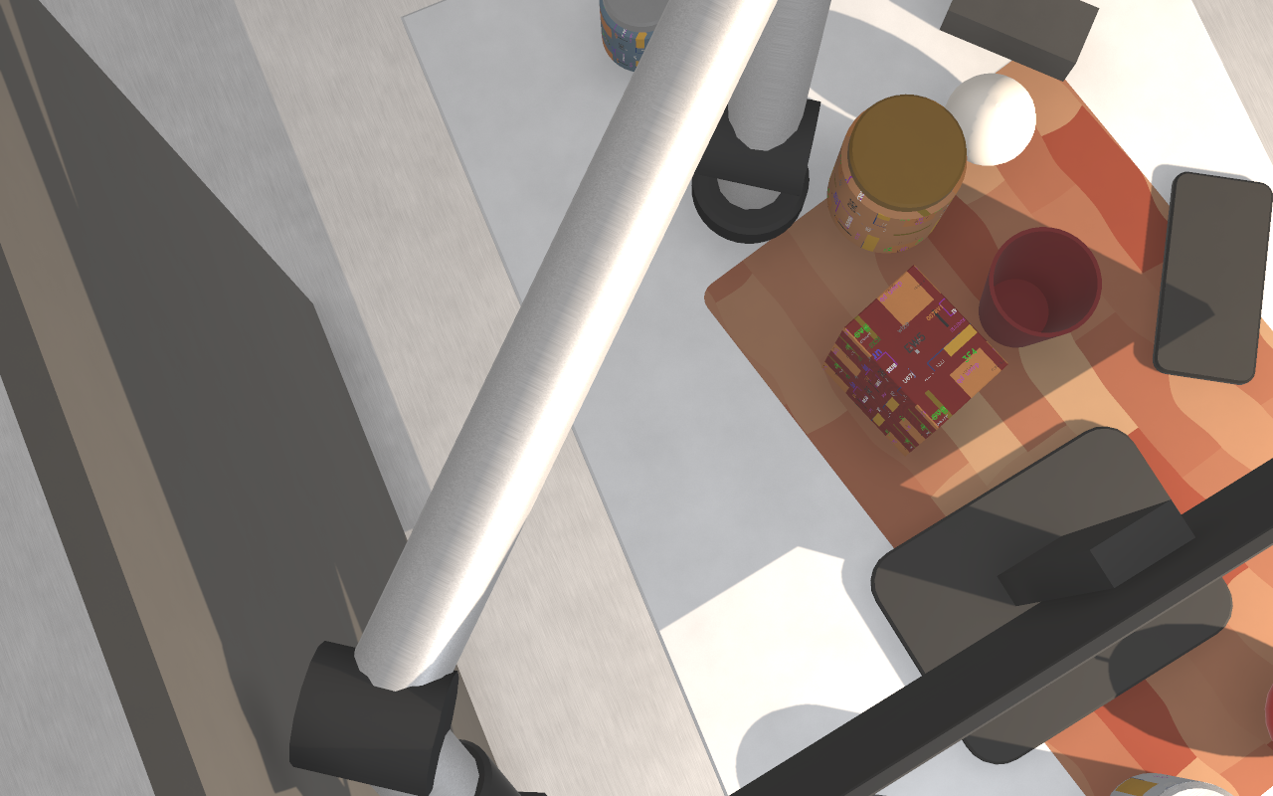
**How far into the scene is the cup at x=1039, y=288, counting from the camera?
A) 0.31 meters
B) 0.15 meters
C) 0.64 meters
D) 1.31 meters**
D

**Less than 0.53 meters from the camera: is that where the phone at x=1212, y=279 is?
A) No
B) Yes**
A

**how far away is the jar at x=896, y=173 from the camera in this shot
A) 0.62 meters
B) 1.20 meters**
B

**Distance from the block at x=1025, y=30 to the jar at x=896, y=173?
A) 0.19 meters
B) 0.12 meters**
A

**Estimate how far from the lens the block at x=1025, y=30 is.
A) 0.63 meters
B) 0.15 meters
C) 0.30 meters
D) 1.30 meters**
D

